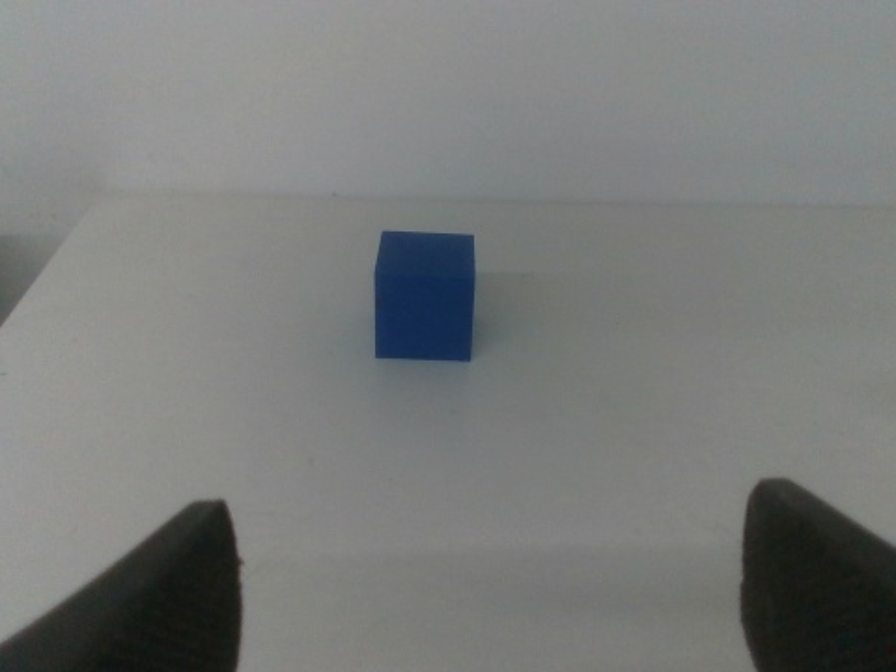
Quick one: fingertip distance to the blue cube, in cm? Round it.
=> 30
